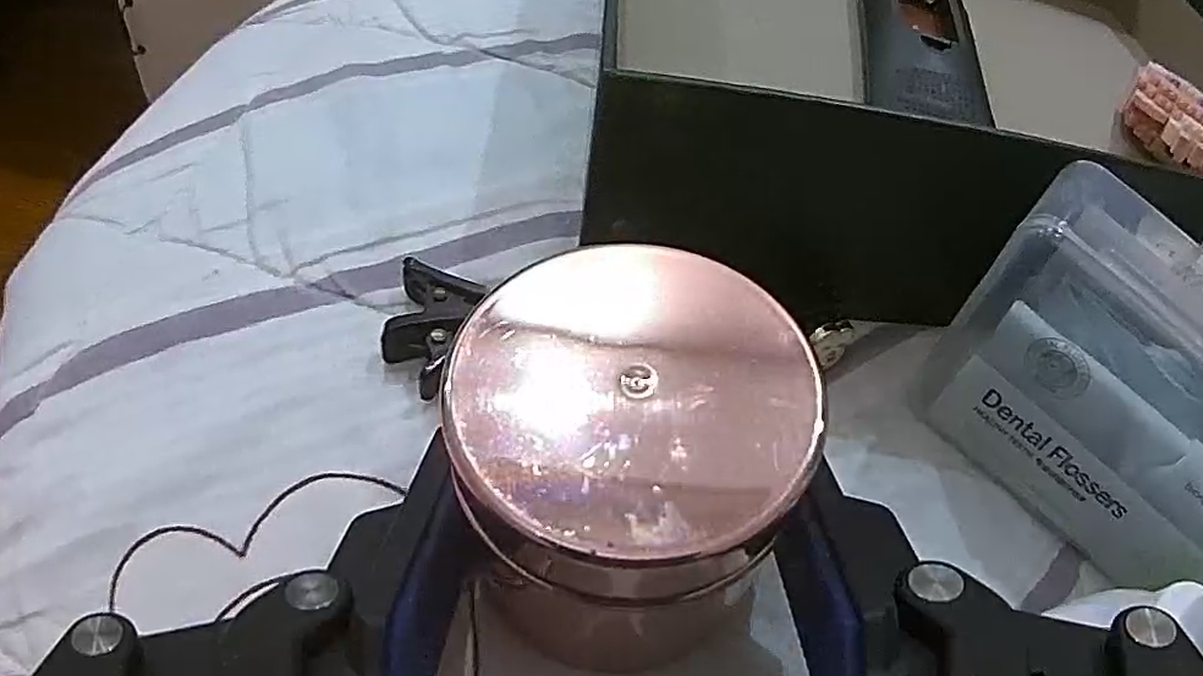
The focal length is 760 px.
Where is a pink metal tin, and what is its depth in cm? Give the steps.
Pixel: (631, 446)
Edge pixels: (461, 503), (822, 395)
Span in the image = √((822 - 461)² + (503 - 395)²) = 377 px
Real span ≈ 4.4 cm
Depth = focal length × real span / span in the image = 760 × 4.4 / 377 = 8.9 cm
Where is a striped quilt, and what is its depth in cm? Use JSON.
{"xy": [290, 204], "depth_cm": 16.3}
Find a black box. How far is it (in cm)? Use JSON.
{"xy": [875, 214], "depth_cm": 14.0}
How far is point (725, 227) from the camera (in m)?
0.145
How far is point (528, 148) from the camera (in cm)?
18.7
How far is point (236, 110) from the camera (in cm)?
18.4
